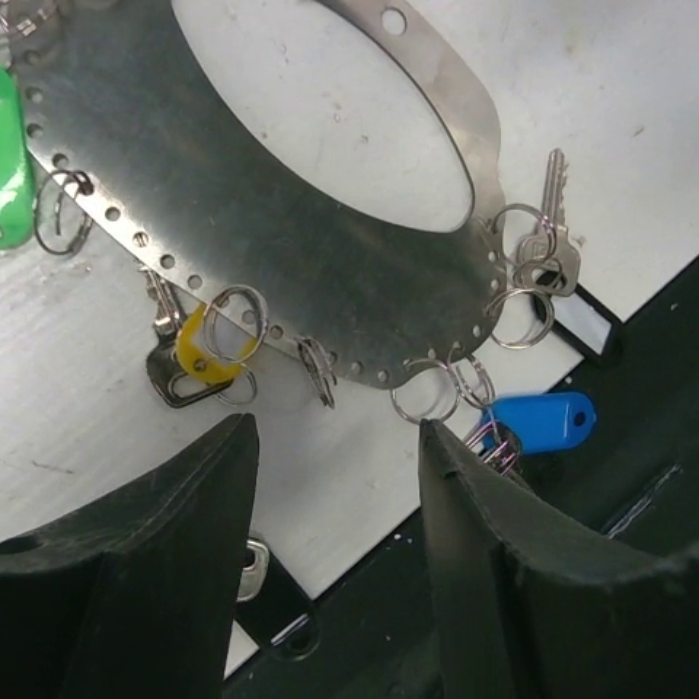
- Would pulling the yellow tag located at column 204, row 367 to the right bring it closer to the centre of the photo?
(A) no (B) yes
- (B)
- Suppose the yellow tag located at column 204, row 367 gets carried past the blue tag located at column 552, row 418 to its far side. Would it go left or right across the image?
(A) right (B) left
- (A)
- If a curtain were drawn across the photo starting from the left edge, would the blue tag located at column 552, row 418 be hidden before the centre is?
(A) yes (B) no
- (B)
